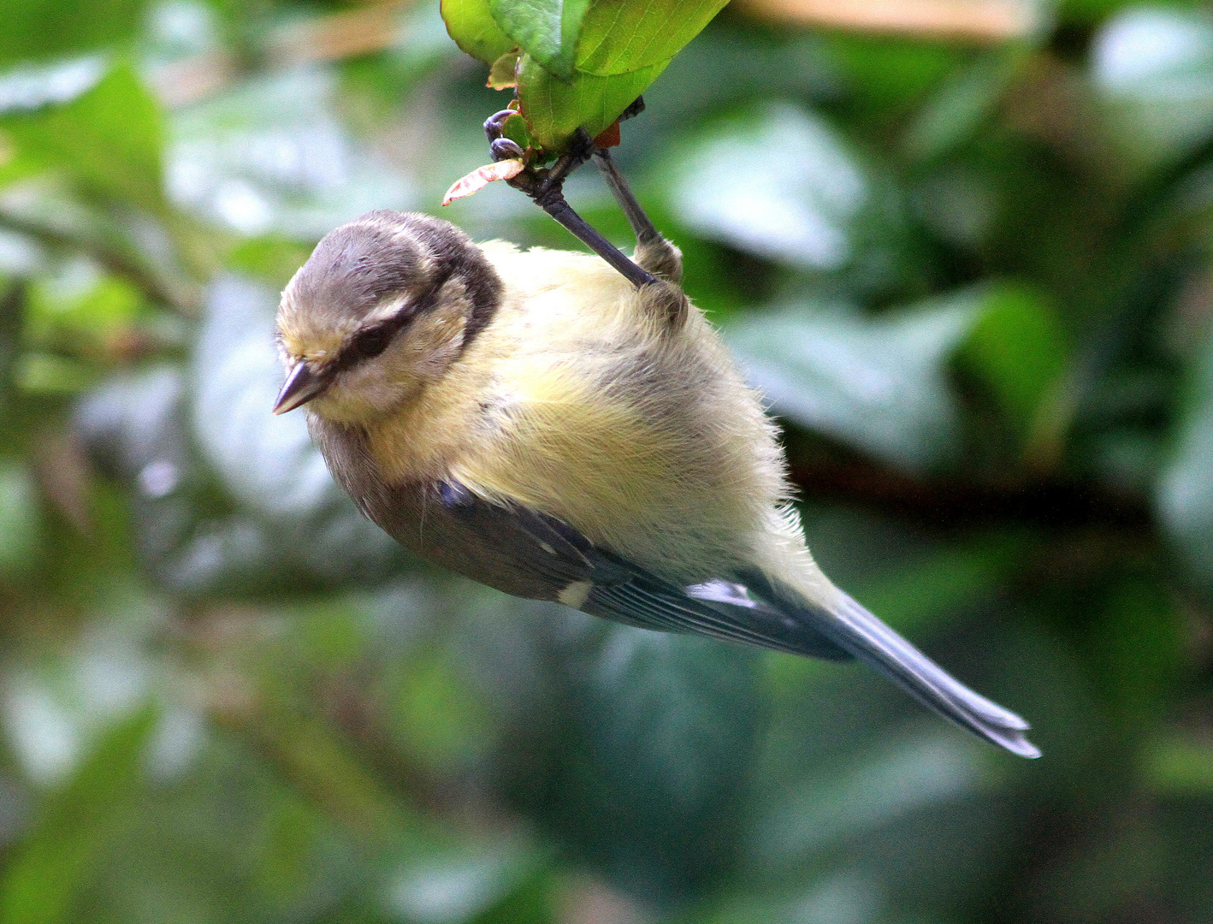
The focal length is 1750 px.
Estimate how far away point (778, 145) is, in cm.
28.9
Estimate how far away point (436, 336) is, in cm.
21.1
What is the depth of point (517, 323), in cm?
21.5
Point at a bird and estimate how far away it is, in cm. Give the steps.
Position in the image: (570, 443)
Edge pixels: (304, 267), (1038, 752)
Size in pixels = √((1038 − 304)² + (752 − 267)²) = 880 px
Actual size ≈ 10.8 cm
Distance = focal length × actual size ÷ size in pixels = 1750 × 10.8 ÷ 880 = 21.5 cm
